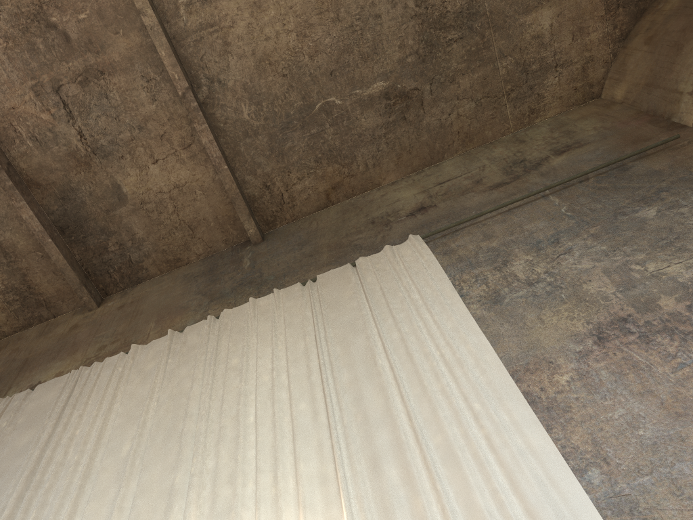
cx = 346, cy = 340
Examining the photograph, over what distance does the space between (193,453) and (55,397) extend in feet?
10.6

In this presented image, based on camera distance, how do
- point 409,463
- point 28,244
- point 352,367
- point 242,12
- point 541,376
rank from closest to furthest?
point 409,463
point 541,376
point 352,367
point 242,12
point 28,244

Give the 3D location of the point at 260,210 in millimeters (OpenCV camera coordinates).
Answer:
(-1505, -2276, 10455)

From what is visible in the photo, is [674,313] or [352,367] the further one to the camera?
[352,367]

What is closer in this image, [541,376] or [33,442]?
[541,376]

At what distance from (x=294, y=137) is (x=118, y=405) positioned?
5.34m

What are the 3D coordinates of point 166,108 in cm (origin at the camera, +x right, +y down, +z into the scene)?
(-285, -367, 943)

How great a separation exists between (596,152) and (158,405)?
6836mm

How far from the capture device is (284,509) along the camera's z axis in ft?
15.5

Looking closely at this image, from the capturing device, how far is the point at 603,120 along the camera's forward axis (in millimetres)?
9330

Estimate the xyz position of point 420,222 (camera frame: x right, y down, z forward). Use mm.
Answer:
(1079, -1719, 8663)

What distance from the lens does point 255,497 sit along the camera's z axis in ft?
16.5

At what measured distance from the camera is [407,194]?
974cm

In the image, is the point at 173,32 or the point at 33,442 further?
the point at 173,32

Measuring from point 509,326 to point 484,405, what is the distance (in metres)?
1.32

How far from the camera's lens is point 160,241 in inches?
414

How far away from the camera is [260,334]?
7.21m

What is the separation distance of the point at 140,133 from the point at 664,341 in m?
8.24

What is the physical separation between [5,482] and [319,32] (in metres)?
7.59

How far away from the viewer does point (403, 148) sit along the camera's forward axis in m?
10.2

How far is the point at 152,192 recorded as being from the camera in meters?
10.1

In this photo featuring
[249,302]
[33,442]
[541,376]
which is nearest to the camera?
[541,376]

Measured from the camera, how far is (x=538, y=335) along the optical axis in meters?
5.62
